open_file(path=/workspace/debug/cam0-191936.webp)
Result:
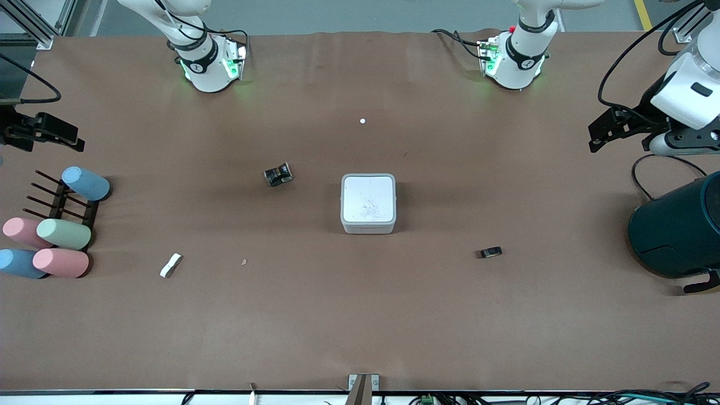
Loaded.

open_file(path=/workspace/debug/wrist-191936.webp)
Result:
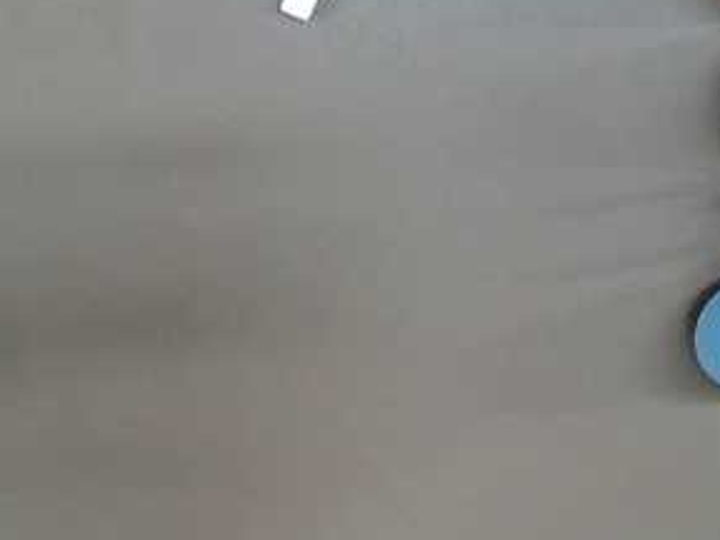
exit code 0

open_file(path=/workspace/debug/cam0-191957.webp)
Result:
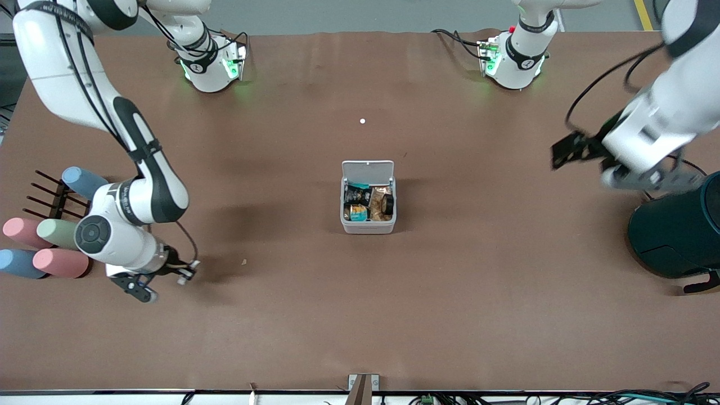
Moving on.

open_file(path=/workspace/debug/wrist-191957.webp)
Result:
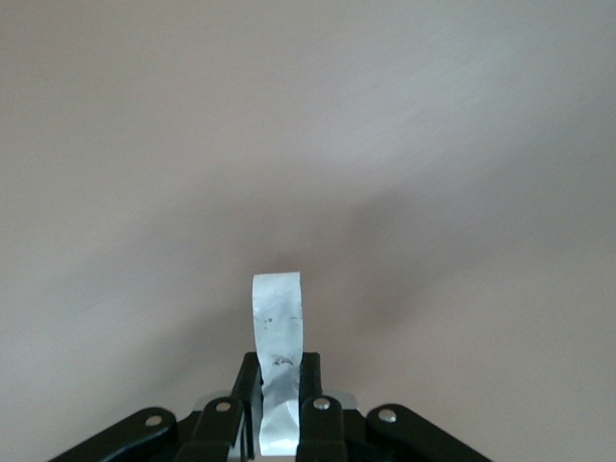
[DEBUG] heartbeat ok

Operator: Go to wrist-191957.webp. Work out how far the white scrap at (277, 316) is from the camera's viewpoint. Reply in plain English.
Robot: Maybe 15.3 centimetres.
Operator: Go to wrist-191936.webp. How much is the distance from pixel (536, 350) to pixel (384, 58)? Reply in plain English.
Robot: They're about 21.5 centimetres apart.
